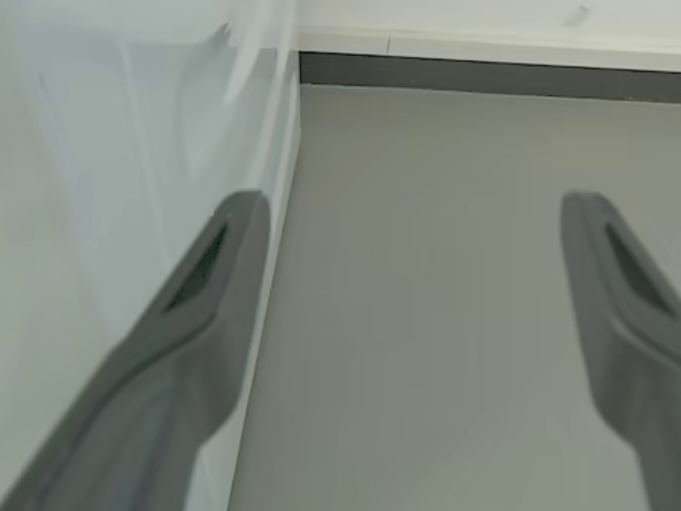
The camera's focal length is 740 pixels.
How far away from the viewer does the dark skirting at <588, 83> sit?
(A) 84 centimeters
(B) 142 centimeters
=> (A) 84 centimeters
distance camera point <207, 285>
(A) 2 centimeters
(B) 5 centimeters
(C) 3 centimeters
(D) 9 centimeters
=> (D) 9 centimeters
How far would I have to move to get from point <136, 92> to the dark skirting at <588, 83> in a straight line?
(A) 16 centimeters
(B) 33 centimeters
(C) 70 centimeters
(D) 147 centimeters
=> (C) 70 centimeters
